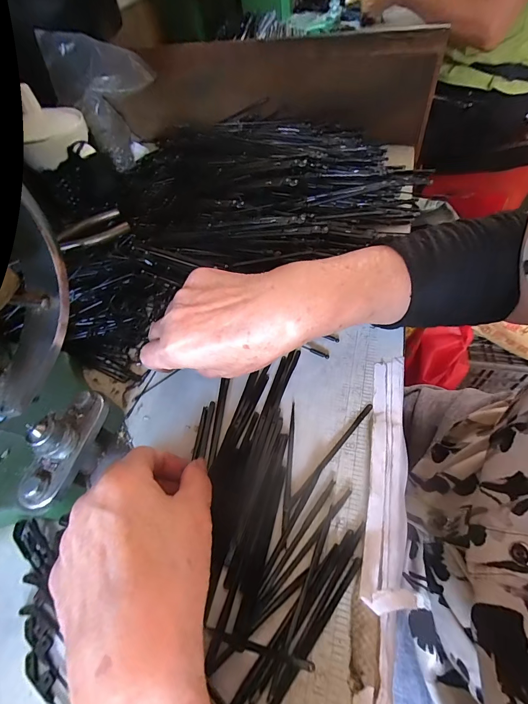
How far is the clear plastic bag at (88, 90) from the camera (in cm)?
47.3
